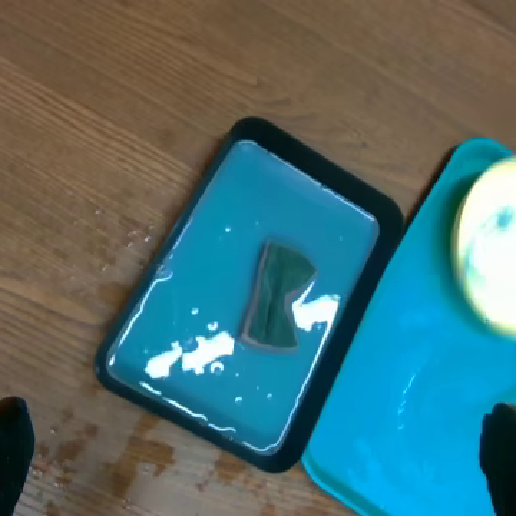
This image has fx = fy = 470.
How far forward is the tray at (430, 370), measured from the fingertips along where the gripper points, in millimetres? Close to 296mm.
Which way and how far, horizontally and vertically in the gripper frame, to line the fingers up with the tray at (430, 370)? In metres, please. It's 0.171m right and 0.230m down in the gripper's frame.
